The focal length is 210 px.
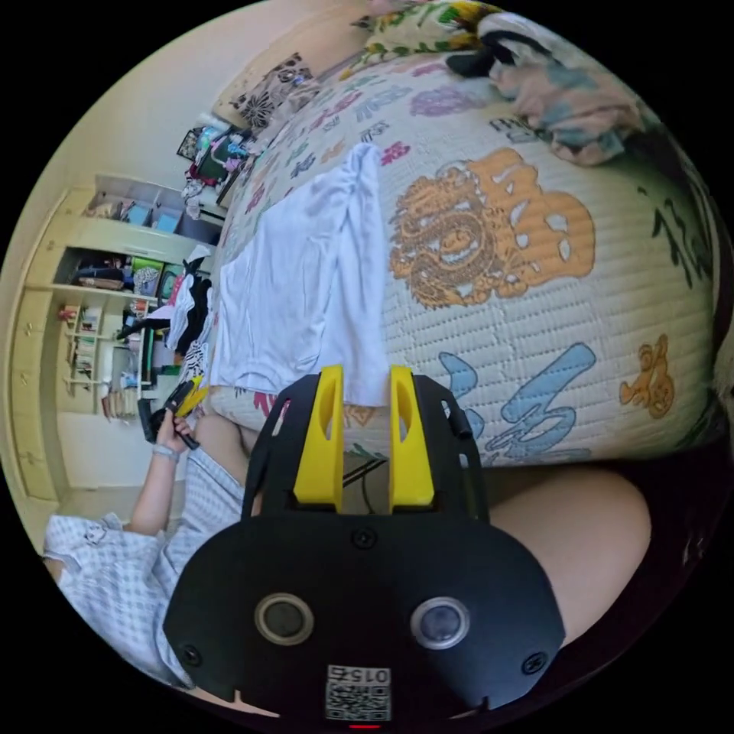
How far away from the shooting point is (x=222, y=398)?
458 mm

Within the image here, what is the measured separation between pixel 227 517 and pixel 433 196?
479mm

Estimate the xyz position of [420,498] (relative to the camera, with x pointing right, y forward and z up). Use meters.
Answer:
(0.016, 0.058, -0.039)

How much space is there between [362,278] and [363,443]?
15.7 centimetres

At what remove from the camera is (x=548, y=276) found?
0.338 ft

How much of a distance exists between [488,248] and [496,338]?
7.0cm

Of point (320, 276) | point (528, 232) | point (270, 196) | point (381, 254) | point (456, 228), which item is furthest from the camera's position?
point (270, 196)

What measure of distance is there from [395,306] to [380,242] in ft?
0.233

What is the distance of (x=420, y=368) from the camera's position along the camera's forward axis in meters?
0.159

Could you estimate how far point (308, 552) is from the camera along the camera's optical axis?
0.040 metres

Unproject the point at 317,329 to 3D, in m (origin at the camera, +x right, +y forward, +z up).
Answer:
(-0.053, 0.218, 0.044)

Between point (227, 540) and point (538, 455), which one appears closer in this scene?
point (227, 540)

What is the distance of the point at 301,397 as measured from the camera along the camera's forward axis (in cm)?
9.5

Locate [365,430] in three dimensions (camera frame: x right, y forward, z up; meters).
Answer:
(-0.003, 0.197, -0.055)

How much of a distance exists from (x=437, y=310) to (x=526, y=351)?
70 millimetres

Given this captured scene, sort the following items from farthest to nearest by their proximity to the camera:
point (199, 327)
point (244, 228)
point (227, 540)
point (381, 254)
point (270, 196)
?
point (199, 327), point (244, 228), point (270, 196), point (381, 254), point (227, 540)

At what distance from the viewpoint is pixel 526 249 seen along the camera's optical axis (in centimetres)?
11.2

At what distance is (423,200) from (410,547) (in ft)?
0.781

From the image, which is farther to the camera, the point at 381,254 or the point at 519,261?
the point at 381,254

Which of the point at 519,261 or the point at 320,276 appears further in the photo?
the point at 320,276

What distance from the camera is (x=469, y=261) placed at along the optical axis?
13.8cm

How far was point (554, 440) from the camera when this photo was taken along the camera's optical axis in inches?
3.98

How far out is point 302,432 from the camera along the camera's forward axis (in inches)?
3.10
